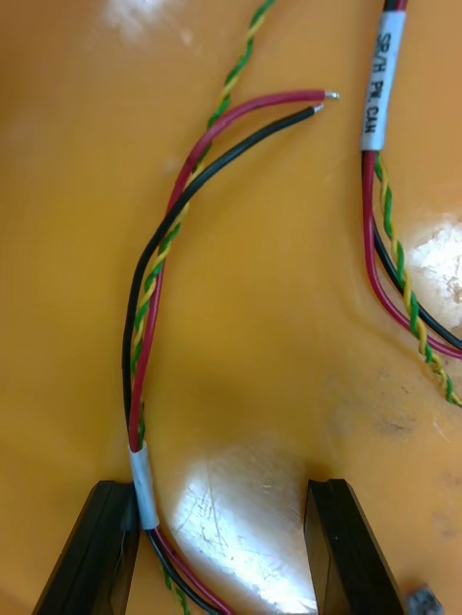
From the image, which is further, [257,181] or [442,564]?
[442,564]

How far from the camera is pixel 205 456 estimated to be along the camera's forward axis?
0.097m

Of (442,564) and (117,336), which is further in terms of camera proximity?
(442,564)

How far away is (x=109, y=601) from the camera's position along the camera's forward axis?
0.252 ft

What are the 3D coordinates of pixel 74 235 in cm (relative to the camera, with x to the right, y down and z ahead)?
(-3.2, -1.5, 8.1)

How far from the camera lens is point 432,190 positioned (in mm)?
81

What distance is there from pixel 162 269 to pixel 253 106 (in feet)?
0.122

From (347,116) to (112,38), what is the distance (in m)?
0.049

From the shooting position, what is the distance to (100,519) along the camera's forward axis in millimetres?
86

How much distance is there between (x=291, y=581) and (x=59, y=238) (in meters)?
0.113

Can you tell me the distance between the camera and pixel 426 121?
77 millimetres

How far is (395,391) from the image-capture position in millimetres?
93

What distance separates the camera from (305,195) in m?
0.080

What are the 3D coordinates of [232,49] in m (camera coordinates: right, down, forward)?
(0.002, -0.050, 0.073)

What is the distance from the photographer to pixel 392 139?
7.8 centimetres

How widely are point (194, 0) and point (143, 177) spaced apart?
1.33 inches

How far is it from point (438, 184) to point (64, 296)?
85mm

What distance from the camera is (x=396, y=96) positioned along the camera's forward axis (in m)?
0.076

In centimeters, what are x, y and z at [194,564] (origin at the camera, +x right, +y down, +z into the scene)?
(-0.8, 7.3, 10.6)

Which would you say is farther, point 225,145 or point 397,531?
point 397,531

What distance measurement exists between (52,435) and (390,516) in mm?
93
